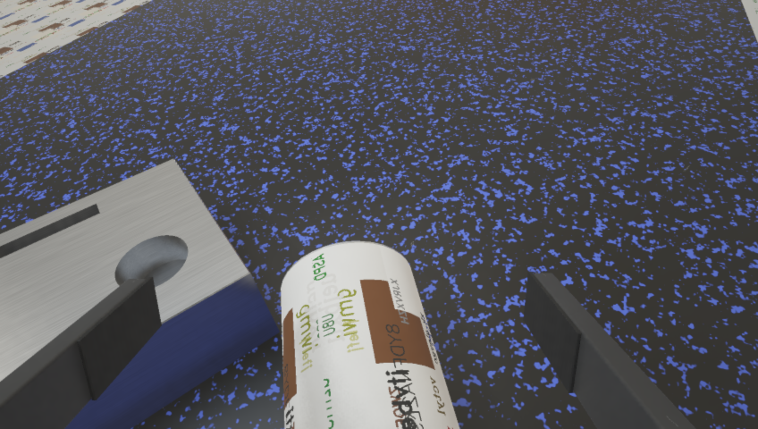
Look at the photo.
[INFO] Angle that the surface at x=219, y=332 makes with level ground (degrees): 90
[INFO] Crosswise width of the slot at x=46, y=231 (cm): 1.1
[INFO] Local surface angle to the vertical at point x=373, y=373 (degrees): 80
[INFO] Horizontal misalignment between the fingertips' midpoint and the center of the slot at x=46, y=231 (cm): 20.0
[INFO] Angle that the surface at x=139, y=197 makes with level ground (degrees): 0
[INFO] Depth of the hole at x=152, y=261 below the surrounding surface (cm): 2.0
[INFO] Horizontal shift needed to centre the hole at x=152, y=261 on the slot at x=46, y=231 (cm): 7.5
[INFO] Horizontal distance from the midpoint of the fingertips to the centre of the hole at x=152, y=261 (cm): 12.6
